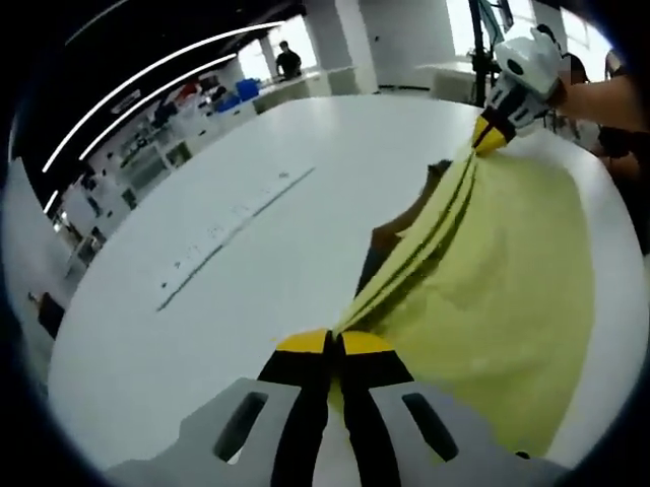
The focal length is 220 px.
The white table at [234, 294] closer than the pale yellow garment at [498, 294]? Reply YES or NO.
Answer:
NO
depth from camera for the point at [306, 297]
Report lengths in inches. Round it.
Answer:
6 in
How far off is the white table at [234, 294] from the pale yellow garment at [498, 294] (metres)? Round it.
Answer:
0.22 m
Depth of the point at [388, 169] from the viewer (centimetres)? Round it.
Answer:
25 cm
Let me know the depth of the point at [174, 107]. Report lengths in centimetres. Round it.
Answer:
360 cm
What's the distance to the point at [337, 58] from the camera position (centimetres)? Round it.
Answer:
280 cm
